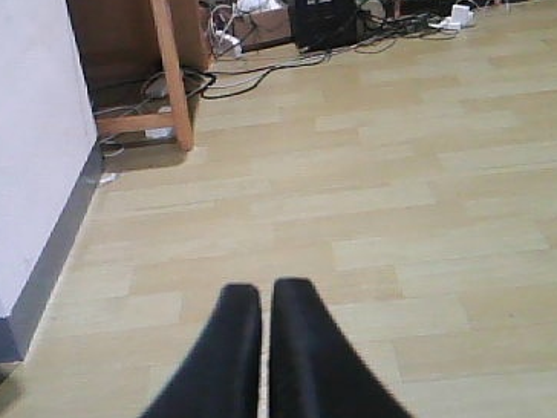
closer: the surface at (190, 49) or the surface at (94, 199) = surface at (94, 199)
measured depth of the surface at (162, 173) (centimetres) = 229
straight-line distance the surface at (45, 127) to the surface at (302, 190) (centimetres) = 70
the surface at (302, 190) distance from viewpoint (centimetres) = 210
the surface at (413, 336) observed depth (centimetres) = 152
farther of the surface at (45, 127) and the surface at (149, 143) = surface at (149, 143)
